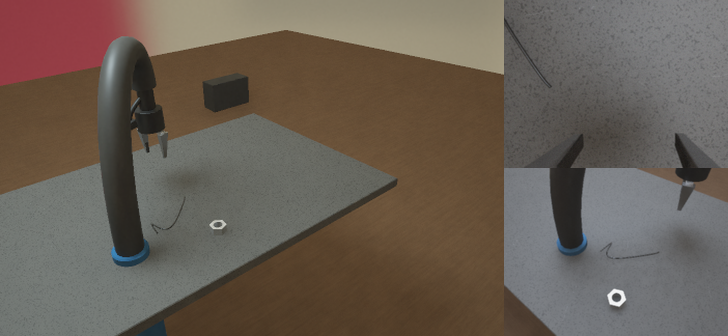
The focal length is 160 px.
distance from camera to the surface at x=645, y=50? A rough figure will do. about 203 millimeters
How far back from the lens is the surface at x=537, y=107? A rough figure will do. about 247 millimeters
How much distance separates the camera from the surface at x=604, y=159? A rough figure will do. about 243 millimeters
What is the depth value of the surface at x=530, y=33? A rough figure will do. about 229 millimeters
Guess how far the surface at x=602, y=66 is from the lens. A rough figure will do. about 218 millimeters
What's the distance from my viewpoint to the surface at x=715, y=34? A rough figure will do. about 181 millimeters
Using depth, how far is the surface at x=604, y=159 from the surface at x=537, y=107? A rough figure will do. about 121 millimeters
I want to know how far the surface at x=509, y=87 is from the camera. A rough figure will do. about 249 millimeters
